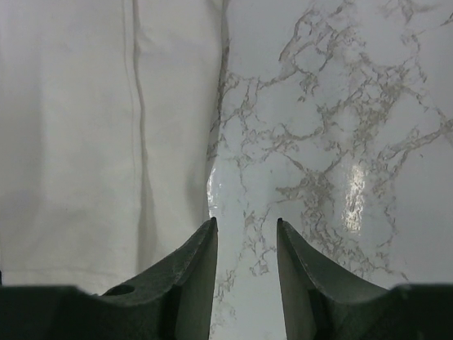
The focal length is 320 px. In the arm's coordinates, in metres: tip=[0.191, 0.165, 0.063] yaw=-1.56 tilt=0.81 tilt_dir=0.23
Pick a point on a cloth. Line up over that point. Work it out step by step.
Cloth: at (104, 72)
Going straight down, the gripper lands at: (265, 210)
Gap right in the image ~ -0.104 m
Gap up in the image ~ 0.089 m
Image right, in the arm's axes = (cos(yaw), sin(yaw)) = (cos(-1.56), sin(-1.56)) = (0.011, -1.000)
Image up, in the arm's axes = (-sin(yaw), cos(yaw)) = (1.000, 0.011)
Move = gap right * image right + gap up * image up = -0.104 * (0.011, -1.000) + 0.089 * (1.000, 0.011) = (0.088, 0.105) m
Target = tip + move = (0.191, 0.165) + (0.088, 0.105) = (0.279, 0.270) m
Distance to move = sqrt(0.088**2 + 0.105**2) = 0.137 m
Lined up already (within 0.02 m)? 0.137 >= 0.02, so no
